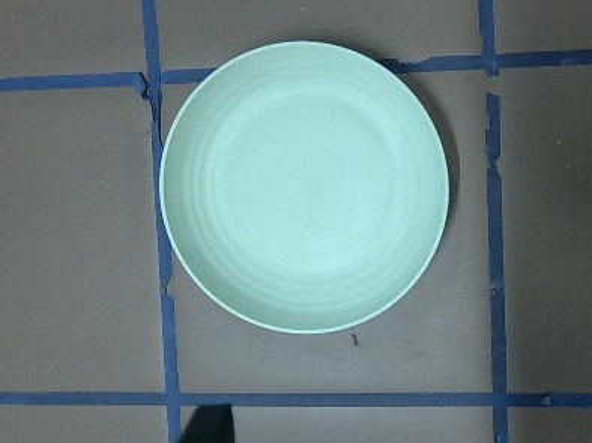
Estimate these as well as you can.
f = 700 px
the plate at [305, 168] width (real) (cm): 20
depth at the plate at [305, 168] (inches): 20
